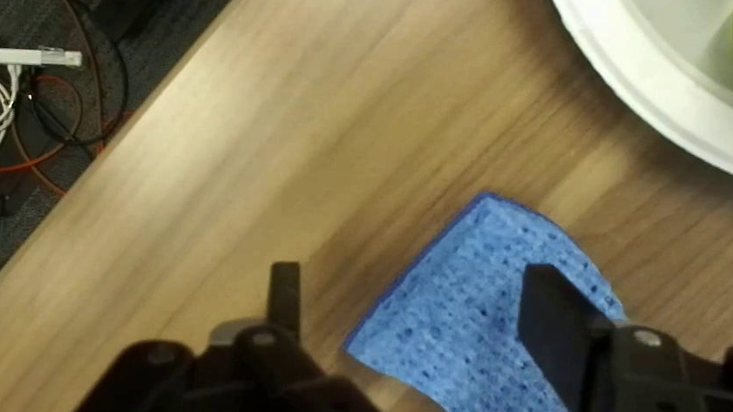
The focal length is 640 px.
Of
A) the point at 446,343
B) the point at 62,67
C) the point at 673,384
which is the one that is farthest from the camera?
the point at 62,67

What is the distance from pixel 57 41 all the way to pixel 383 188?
1.207 meters

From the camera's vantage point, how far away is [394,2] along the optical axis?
0.204 m

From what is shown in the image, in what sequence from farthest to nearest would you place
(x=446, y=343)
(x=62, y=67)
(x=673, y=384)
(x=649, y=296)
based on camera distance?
(x=62, y=67), (x=649, y=296), (x=446, y=343), (x=673, y=384)

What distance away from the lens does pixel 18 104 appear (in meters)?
1.206

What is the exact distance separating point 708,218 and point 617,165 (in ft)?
0.112

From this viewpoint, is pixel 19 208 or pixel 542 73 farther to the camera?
pixel 19 208

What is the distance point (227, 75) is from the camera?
20.3 centimetres

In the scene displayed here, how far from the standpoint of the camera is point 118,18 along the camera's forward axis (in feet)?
3.938

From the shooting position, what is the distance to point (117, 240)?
206mm

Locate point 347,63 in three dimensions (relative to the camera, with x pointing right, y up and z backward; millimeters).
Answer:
(-7, 46, -205)

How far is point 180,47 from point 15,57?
1.026 ft

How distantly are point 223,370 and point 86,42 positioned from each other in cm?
126.2

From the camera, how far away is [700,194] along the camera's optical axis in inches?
8.56

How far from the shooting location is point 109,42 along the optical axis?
1.216 meters

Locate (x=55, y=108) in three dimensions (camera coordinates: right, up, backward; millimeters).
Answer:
(-621, 196, -1221)

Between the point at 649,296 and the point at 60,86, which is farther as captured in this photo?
the point at 60,86

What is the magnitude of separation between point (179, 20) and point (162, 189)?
112.3 centimetres

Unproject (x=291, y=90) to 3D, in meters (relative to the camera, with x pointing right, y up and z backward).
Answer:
(-0.024, 0.037, -0.205)

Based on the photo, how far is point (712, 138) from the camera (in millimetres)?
194

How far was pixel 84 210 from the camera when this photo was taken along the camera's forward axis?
0.205 meters

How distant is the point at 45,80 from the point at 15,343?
1.168 metres
